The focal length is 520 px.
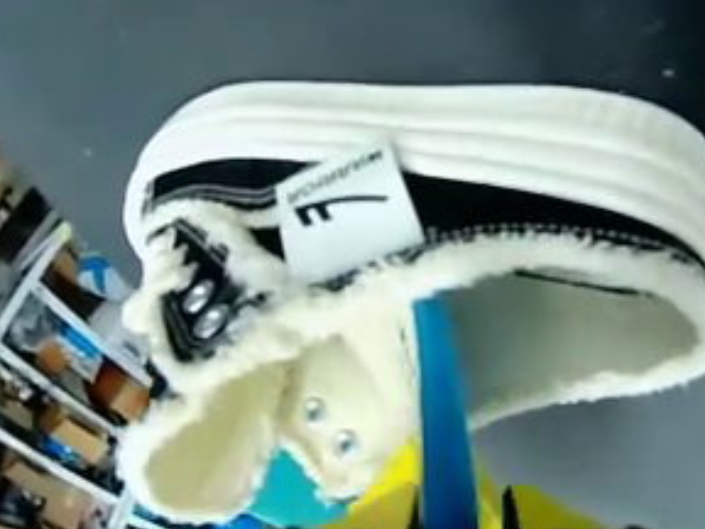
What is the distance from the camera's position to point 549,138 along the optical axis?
0.111 metres

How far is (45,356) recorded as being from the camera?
2.345 metres

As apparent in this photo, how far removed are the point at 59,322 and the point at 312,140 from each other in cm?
273.2

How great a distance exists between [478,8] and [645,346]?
0.325ft

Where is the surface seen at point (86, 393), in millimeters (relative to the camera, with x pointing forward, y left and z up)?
(2622, 1566, -698)

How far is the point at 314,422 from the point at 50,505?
3054 mm

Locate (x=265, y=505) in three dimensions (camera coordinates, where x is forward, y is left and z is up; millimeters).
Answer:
(466, 95, -234)

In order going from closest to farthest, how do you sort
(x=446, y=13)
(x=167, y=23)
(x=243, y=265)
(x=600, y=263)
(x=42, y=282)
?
1. (x=600, y=263)
2. (x=446, y=13)
3. (x=243, y=265)
4. (x=167, y=23)
5. (x=42, y=282)

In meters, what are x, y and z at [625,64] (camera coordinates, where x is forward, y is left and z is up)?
(0.105, -0.064, 0.050)

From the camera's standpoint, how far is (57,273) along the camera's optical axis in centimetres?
241.7

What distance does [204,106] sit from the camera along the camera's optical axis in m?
0.193

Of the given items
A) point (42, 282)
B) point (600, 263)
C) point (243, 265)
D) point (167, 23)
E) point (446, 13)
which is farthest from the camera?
point (42, 282)

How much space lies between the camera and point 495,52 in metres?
0.123

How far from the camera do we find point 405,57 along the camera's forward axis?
0.139 meters

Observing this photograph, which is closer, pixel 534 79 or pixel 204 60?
pixel 534 79

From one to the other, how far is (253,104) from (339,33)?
4.5 cm

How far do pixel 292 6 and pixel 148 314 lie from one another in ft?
0.357

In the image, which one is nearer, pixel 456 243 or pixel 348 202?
pixel 456 243

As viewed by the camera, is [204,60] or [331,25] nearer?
[331,25]

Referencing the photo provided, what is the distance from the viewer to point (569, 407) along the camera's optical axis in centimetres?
27.0

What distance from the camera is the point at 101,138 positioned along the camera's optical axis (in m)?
0.288

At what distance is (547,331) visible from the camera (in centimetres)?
14.5

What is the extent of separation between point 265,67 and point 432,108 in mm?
70
